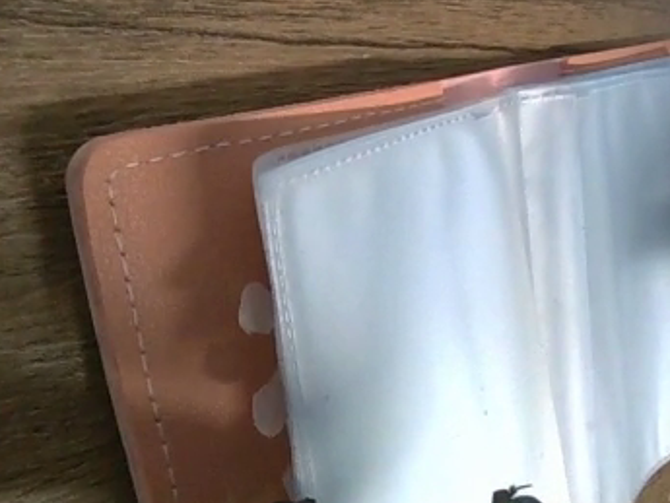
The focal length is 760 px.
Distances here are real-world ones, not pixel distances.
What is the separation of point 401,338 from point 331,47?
43mm

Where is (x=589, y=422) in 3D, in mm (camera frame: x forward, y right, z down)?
(150, 52, 35)

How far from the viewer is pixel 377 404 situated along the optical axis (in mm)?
107

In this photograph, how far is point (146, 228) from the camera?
9.1 cm

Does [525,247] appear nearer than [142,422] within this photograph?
No

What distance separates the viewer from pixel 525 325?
0.431 feet

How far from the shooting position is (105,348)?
90 millimetres

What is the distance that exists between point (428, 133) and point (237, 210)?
0.031 metres

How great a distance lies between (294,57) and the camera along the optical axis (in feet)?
0.353

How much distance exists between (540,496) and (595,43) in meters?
0.094

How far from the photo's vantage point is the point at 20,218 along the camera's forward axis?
3.37 inches

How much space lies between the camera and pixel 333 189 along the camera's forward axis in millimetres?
98

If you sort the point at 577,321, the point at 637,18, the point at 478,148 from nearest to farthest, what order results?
1. the point at 478,148
2. the point at 577,321
3. the point at 637,18

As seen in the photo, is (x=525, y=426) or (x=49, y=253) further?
(x=525, y=426)

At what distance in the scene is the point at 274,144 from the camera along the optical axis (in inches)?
3.99

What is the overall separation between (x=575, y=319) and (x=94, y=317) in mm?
92

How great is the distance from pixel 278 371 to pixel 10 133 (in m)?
0.044

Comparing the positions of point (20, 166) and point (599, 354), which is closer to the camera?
point (20, 166)

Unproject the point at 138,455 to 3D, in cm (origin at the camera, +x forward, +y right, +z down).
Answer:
(9.3, -2.3, 2.4)

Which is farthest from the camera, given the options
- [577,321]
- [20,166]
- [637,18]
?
[637,18]

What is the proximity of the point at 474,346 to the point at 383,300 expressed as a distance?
0.077ft

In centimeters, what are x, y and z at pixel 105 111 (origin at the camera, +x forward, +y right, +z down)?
(9.1, -2.6, -1.6)

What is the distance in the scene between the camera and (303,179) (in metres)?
0.095
